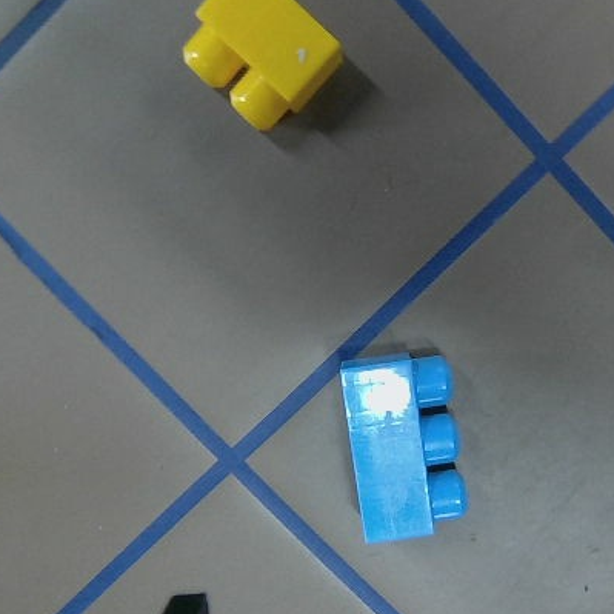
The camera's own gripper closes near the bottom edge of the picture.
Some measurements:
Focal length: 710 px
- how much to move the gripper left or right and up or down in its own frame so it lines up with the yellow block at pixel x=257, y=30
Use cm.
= 7.1 to the left / 19.1 up
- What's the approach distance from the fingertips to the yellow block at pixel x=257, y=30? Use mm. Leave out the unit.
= 207
